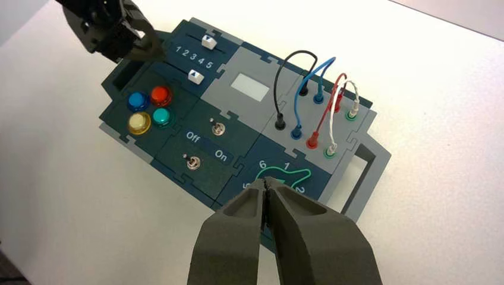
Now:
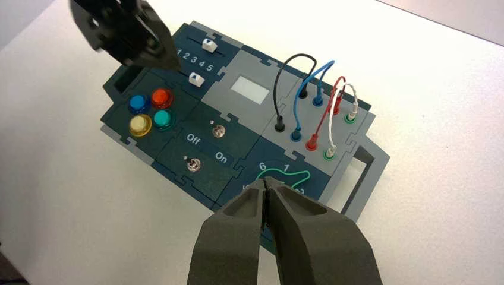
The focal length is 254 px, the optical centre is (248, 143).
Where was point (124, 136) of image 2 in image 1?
[123, 134]
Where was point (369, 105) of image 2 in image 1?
[371, 103]
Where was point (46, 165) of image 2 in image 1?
[45, 163]
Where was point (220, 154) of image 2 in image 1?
[219, 152]
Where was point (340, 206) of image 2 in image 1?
[340, 205]
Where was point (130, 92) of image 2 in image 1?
[129, 90]
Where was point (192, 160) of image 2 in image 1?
[191, 158]
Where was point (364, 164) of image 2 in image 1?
[365, 162]
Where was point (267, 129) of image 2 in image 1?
[267, 127]
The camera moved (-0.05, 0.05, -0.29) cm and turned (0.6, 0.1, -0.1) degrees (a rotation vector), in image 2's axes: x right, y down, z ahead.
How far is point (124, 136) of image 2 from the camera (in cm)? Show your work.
In image 1: (123, 134)
Lens distortion: small
Corrected for the turn = (123, 134) rotated by (-0.6, -0.1, 0.1) degrees = (123, 136)
Shift in x = 123 - 124 = -1 px, too small to triangulate
Depth ≈ 34.2 cm
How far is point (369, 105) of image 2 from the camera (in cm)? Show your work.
In image 1: (371, 103)
Lens distortion: small
Corrected for the turn = (371, 103) rotated by (-0.6, -0.1, 0.1) degrees = (370, 106)
Shift in x = 370 - 369 = 1 px, too small to triangulate
Depth ≈ 32.2 cm
